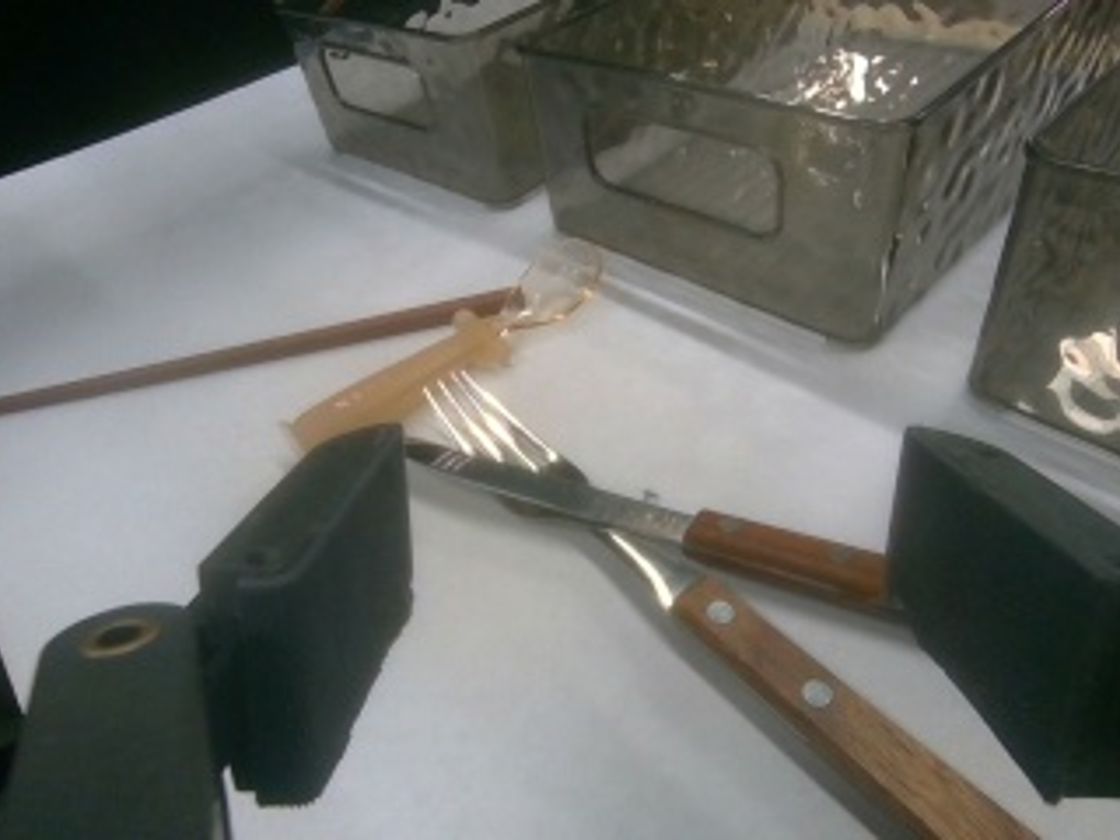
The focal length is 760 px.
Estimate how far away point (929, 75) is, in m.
0.390
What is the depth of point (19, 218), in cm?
41.2
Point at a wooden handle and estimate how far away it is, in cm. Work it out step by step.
Position in the image: (883, 761)
Opposite edges: (826, 753), (865, 704)
Size in the image = √((865 - 826)² + (753 - 704)²) = 63 px
True size ≈ 1.3 cm
Depth = focal length × true size / size in the image = 760 × 1.3 / 63 = 15.7 cm
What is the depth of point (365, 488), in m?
0.081
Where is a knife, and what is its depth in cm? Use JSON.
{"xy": [831, 568], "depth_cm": 18.1}
